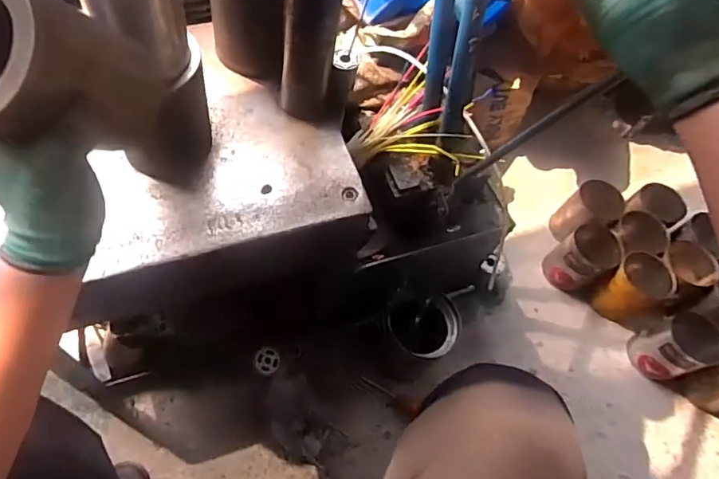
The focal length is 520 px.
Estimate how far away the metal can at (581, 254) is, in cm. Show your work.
Edge pixels: (549, 283), (614, 233)
Actual size ≈ 16.2 cm
Apparent size = √((614 − 549)² + (283 − 233)²) = 82 px
Depth = focal length × actual size ÷ apparent size = 520 × 16.2 ÷ 82 = 102.7 cm
